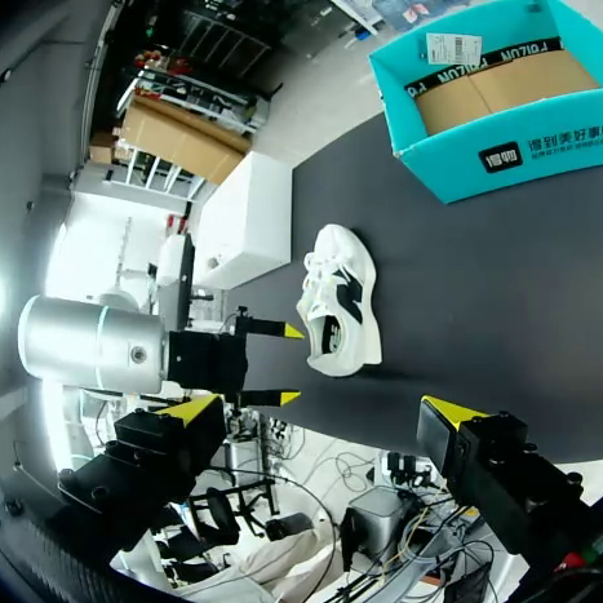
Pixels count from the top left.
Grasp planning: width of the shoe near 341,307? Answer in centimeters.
~12.9 cm

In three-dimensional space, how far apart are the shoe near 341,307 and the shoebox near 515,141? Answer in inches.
~14.0 in

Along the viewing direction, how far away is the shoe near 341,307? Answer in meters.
~0.436 m

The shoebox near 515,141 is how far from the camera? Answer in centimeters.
~22.1 cm

